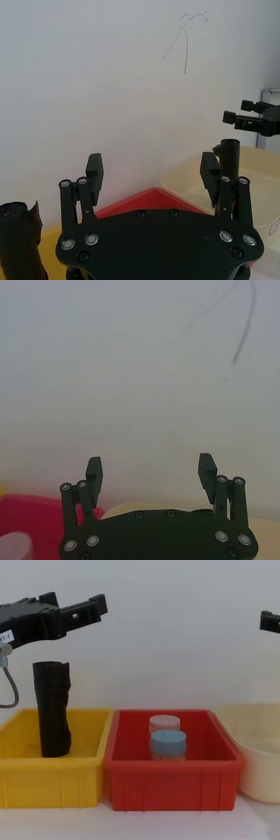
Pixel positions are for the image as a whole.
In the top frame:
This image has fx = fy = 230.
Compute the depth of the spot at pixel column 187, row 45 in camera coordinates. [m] 0.532 m.
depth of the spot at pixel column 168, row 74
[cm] 52.1 cm.
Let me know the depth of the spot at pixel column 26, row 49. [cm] 34.1 cm.
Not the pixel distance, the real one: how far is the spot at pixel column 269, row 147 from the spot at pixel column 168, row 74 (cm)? 48.3 cm.
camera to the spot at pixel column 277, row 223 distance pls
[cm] 38.3 cm.
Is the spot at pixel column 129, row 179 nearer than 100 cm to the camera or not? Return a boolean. True
